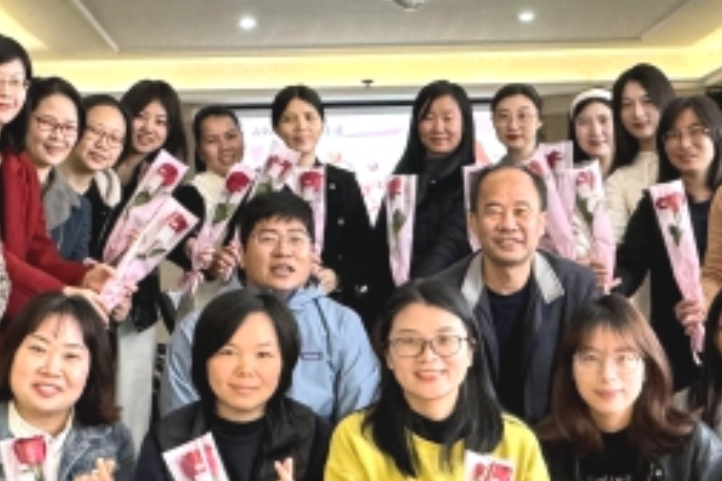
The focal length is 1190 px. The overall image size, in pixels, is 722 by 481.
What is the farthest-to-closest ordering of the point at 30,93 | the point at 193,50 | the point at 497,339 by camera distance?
the point at 193,50 → the point at 30,93 → the point at 497,339

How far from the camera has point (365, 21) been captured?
346 inches

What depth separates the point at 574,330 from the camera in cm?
220

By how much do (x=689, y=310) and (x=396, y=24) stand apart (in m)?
6.24

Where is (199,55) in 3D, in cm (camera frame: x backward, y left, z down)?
(-992, 133, -151)

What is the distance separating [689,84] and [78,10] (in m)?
5.11

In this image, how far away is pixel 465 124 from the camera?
359 centimetres

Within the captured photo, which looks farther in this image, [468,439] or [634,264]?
[634,264]

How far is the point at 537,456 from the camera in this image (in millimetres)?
2062

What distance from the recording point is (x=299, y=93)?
377 centimetres

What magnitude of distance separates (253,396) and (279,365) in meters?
0.08

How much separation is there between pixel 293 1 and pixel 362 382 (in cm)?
562

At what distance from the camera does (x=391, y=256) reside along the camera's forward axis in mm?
3406

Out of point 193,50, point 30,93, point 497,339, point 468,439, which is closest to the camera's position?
point 468,439

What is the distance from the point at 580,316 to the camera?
2.20m

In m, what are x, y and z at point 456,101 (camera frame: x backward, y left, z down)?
(-3.59, -0.29, -0.41)

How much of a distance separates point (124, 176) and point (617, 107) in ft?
5.00

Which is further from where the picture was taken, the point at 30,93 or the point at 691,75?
the point at 691,75

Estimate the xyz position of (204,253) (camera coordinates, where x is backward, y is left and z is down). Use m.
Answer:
(-3.30, 0.43, 0.04)

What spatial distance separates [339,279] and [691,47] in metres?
7.11

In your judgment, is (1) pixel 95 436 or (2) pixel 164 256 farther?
(2) pixel 164 256

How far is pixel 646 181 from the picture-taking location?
3.54m

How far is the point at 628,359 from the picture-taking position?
215cm
